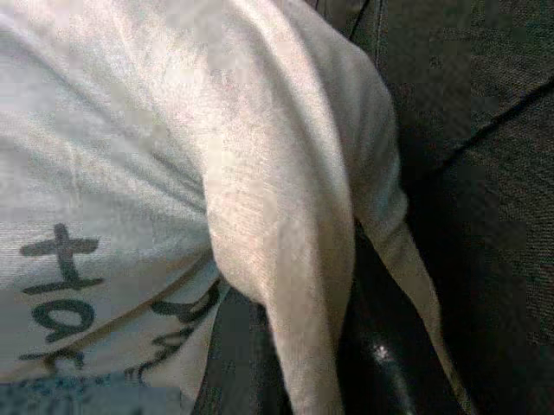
Query: Give me the depth of the pillow near (x=286, y=259).
Result: About 5.7 centimetres from the camera.
Query: What's the spatial distance between the pillow near (x=286, y=259) and the spot at (x=536, y=112)?
Result: I'd say 10.0 centimetres.
Query: How much is the distance from the spot at (x=92, y=316) to the spot at (x=320, y=163)?
Result: Approximately 7.0 centimetres.
Query: Report the depth value at the spot at (x=102, y=290).
Result: 8.4 centimetres from the camera.
Query: how far away is the spot at (x=28, y=193) from the camera in this shot
Result: It's 7.9 centimetres away.
Query: Distance, the spot at (x=102, y=290) to the spot at (x=222, y=239)?
Result: Somewhere around 4.3 centimetres.
